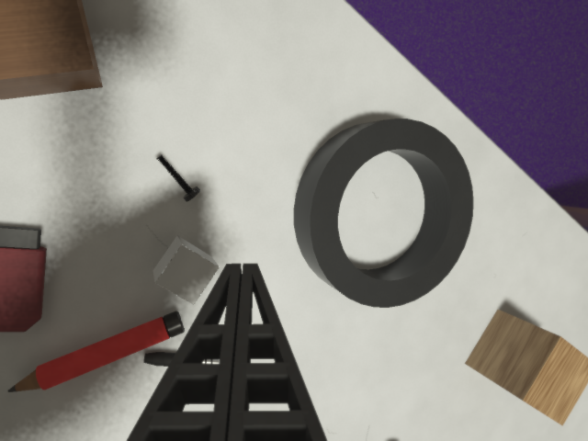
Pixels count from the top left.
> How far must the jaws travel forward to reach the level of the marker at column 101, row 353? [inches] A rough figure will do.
1
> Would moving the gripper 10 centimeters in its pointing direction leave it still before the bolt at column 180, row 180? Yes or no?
no
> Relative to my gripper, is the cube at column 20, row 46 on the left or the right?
left
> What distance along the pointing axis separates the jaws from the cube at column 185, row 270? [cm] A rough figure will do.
5
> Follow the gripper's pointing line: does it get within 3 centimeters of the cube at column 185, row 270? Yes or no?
no
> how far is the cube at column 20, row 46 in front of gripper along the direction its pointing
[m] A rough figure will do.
0.06
